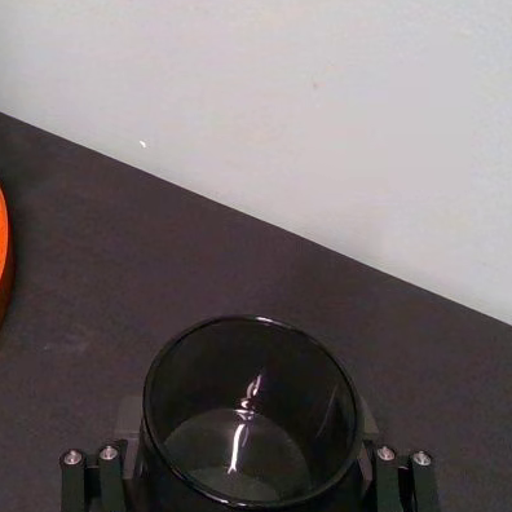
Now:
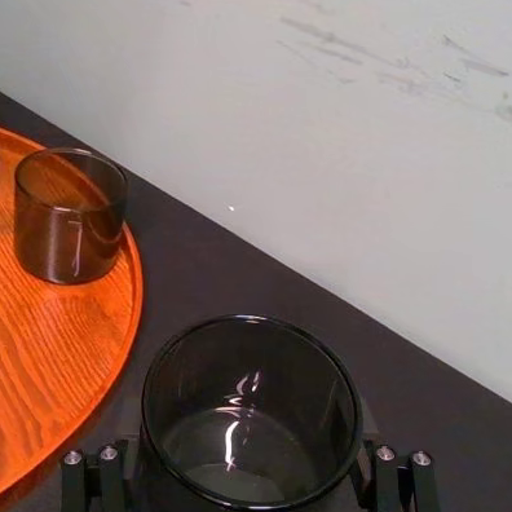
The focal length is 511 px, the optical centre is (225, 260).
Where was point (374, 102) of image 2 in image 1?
out of view
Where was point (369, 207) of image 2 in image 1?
[294, 106]
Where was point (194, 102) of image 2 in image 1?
[67, 16]
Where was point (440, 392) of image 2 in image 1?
[415, 325]
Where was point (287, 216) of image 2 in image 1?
[204, 139]
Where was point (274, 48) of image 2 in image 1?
out of view
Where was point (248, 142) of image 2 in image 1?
[139, 54]
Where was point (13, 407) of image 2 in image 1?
out of view
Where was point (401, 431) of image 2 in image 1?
[364, 382]
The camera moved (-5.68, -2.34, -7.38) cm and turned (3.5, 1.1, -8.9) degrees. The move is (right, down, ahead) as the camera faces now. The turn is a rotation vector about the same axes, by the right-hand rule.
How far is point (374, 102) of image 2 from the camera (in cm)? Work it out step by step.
Match in image 1: out of view, so can't triangulate
Depth by eye ~ 32.4 cm
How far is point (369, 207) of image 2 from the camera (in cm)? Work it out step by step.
Match in image 1: (294, 106)
Lens distortion: small
Corrected for the turn = (294, 106) rotated by (-3.5, -1.1, 8.9) degrees = (303, 151)
Disparity in x = 303 - 369 = -66 px
Pixels from centre = 303 - 225 = 78 px
Depth = (focal length * move right - pixels from centre * move ahead) / disparity = (511 * (-5.68) - 78 * (-7.38)) / (-66) = (-2902.48 - (-575.64)) / (-66) = -2326.84 / (-66) = 35.3 cm
